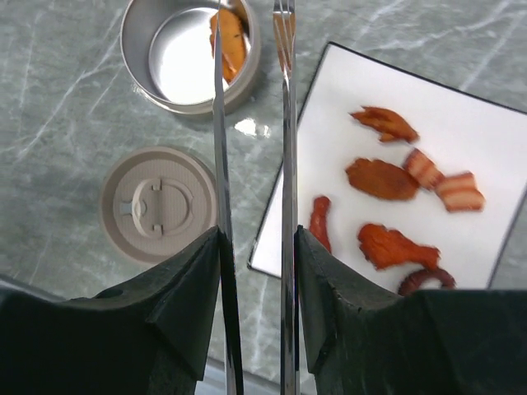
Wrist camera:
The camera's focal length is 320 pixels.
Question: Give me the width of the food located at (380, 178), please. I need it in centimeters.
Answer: 3 cm.

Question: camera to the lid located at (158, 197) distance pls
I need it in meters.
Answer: 0.30 m.

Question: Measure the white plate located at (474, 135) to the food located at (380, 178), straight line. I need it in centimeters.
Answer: 10 cm.

